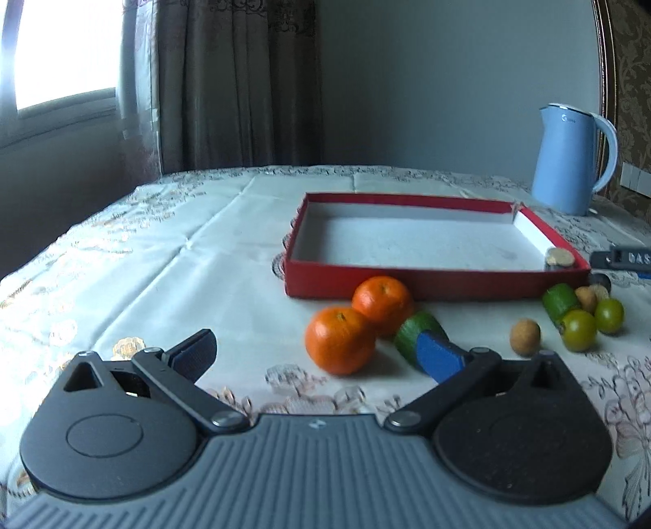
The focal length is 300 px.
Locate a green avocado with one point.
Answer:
(419, 328)

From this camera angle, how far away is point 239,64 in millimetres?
824

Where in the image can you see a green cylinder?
(561, 301)

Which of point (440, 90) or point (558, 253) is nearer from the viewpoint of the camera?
point (558, 253)

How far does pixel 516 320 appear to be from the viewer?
212 mm

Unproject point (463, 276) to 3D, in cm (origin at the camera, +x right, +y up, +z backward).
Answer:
(11.6, -1.4, -22.3)

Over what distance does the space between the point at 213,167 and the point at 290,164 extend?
49.4cm

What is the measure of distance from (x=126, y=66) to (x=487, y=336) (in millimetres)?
991

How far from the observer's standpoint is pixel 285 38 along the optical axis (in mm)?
1024

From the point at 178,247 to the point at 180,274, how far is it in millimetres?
68

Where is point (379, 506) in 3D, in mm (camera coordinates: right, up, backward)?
(10, -41, -37)

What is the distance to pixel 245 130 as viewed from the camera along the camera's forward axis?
939 mm

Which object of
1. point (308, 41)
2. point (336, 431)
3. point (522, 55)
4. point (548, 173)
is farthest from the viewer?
point (308, 41)

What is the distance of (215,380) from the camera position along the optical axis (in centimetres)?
17.0

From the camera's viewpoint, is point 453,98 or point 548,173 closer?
point 548,173

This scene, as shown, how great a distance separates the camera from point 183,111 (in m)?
0.727

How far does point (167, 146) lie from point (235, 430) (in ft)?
2.748

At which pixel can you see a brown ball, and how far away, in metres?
(526, 337), 0.171 metres

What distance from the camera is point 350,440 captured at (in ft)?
0.180

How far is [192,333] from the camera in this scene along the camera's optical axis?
20.8 cm

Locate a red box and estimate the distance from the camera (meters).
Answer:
[431,281], 0.228 meters
